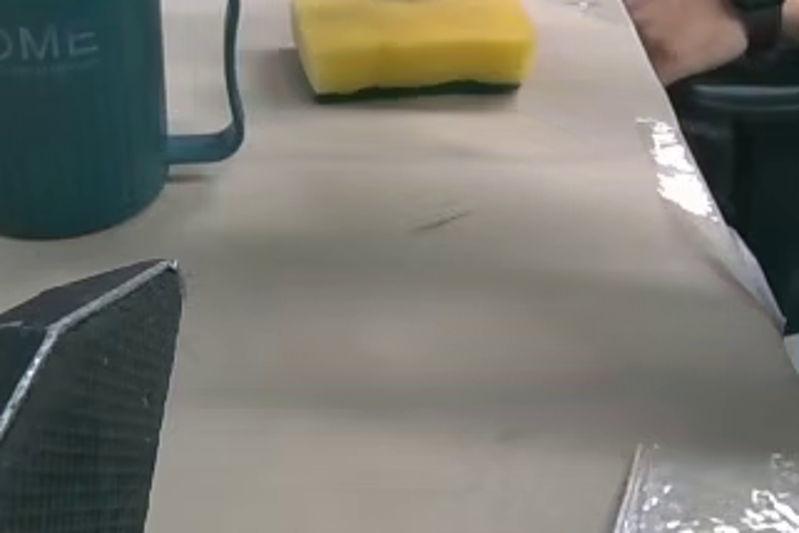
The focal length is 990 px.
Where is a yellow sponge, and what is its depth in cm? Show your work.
Position in the image: (369, 43)
Opposite edges: (297, 44), (533, 40)
Apparent size = √((533 - 297)² + (44 - 40)²) = 236 px
Physical size ≈ 9.6 cm
Depth = focal length × physical size / apparent size = 990 × 9.6 / 236 = 40.3 cm
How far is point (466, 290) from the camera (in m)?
0.31
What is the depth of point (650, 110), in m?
0.42
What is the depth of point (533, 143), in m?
0.39
